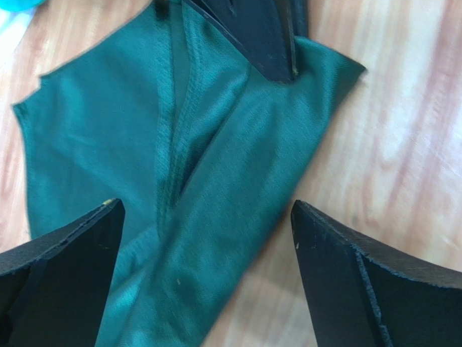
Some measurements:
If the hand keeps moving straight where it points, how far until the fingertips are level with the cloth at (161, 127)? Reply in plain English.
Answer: I'd say 67 millimetres.
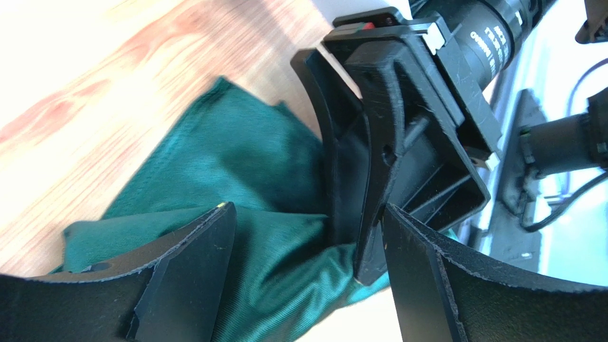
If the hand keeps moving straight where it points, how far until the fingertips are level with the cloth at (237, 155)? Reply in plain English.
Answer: I'd say 44 millimetres.
